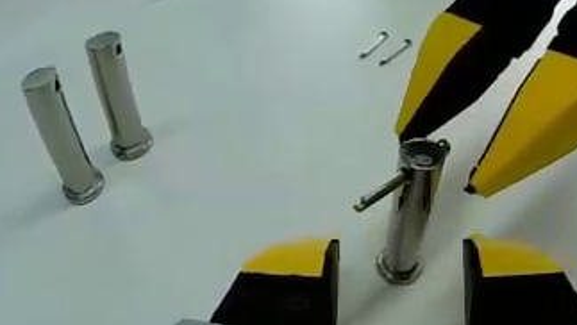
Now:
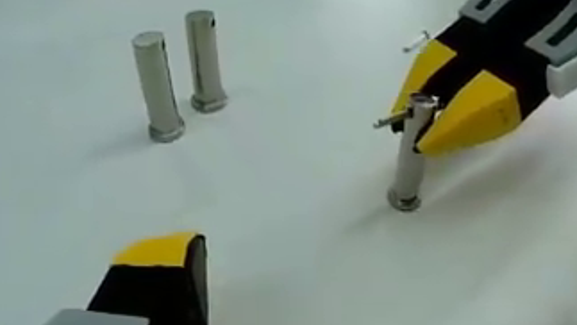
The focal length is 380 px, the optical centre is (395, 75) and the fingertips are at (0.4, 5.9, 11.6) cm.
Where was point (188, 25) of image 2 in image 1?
[90, 55]
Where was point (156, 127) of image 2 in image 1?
[68, 185]
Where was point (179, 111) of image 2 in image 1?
[93, 162]
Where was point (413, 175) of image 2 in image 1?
[397, 237]
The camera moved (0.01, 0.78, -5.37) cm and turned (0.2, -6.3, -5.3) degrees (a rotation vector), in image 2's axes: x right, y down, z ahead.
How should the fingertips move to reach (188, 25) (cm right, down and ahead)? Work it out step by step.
In image 1: (90, 55)
Lens distortion: too large to triangulate
Depth by eye ≈ 20.5 cm
Right of the camera ≈ -12.6 cm
Down from the camera ≈ -3.0 cm
Offset = (right, down, depth) − fingertips = (-12.6, -3.0, 20.5) − (0.4, 5.9, 11.6) = (-13.0, -8.9, 8.9) cm
Would closing now pinch that exact spot? no
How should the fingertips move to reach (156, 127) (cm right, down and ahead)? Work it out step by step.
In image 1: (68, 185)
Lens distortion: too large to triangulate
Depth by eye ≈ 19.5 cm
Right of the camera ≈ -14.5 cm
Down from the camera ≈ 3.2 cm
Offset = (right, down, depth) − fingertips = (-14.5, 3.2, 19.5) − (0.4, 5.9, 11.6) = (-14.9, -2.7, 7.9) cm
Would closing now pinch that exact spot? no
